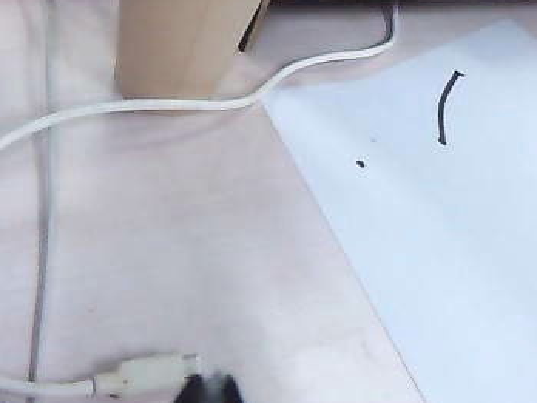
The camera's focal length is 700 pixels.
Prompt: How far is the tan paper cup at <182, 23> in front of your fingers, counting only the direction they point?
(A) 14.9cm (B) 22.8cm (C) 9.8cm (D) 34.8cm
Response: B

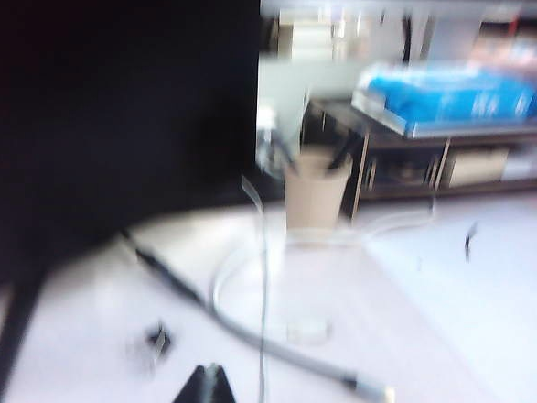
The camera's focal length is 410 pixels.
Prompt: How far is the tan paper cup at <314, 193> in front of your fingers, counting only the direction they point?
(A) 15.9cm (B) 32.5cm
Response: B

